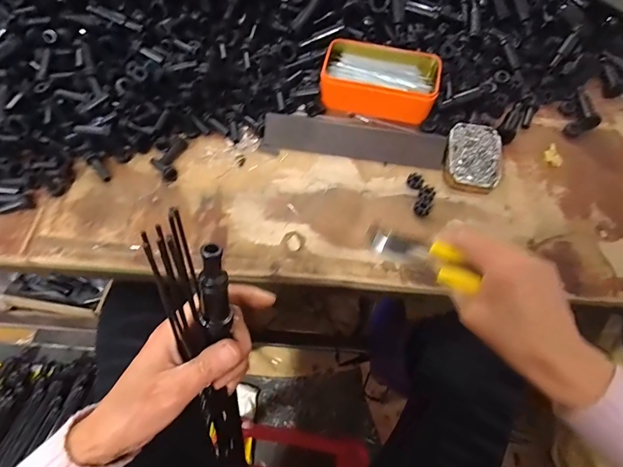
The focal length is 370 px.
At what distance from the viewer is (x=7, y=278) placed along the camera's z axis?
88.9cm

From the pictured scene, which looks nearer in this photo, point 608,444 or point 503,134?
point 608,444

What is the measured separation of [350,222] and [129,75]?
0.318 metres

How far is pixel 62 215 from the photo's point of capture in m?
0.410

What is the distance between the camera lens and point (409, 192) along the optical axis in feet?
1.422

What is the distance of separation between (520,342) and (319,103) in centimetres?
35.0

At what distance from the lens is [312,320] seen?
3.461 ft

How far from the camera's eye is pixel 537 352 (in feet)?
0.915

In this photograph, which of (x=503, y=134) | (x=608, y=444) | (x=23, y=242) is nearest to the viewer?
(x=608, y=444)

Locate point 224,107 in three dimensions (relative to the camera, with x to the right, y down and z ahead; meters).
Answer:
(-0.108, -0.158, 0.460)

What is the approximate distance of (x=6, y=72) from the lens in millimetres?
419

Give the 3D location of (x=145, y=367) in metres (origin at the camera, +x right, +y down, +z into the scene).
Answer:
(-0.115, 0.092, 0.255)

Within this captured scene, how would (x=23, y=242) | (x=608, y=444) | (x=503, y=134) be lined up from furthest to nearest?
(x=503, y=134), (x=23, y=242), (x=608, y=444)

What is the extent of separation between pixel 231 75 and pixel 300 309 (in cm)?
72.4

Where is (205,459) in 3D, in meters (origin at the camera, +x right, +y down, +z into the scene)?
(-0.128, 0.273, 0.445)

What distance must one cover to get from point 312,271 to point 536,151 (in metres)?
0.323

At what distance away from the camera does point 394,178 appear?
44.3 centimetres

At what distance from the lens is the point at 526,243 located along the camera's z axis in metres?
0.410

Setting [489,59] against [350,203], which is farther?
[489,59]

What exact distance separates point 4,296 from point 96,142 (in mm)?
679

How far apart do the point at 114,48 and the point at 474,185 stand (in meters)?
0.459

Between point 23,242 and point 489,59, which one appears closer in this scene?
point 23,242

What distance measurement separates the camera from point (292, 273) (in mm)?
393
